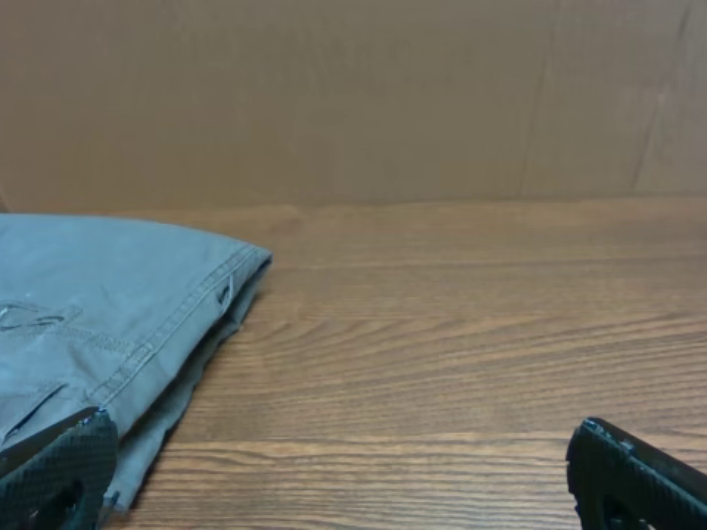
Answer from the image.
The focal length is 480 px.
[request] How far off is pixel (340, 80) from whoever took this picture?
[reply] ~20.9 inches
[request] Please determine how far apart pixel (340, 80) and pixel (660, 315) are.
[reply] ~15.3 inches
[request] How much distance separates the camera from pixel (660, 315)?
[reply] ~15.9 inches
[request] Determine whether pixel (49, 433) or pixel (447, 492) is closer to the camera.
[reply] pixel (49, 433)
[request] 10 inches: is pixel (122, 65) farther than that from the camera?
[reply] yes
